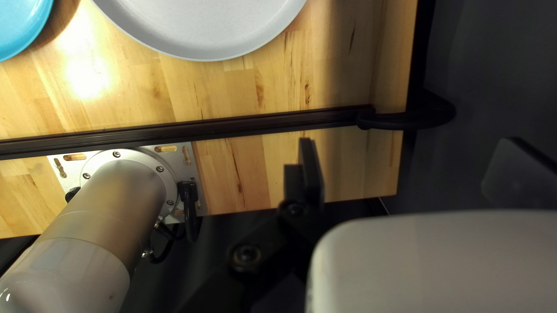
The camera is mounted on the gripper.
What's the distance from my viewpoint to the point at 182,95? Around 37.5 cm.
What distance separates the point at 257,41 from the camera? I'd say 33.4 cm.
Would you say the point at 344,36 sits under 16 cm away from the camera? Yes or no? No
Estimate how far the point at 344,36 lies from the point at 189,95 in the physical scene. It comes to 19.6 cm.
In the actual world, the point at 401,65 is how far from the point at 182,95? My estimate is 26.8 cm.
Looking at this photo, would you say the point at 481,227 is nearer to the camera than the point at 401,65? Yes or no? Yes
What's the straight distance from the point at 257,41 over to the point at 96,24? approx 17.5 cm
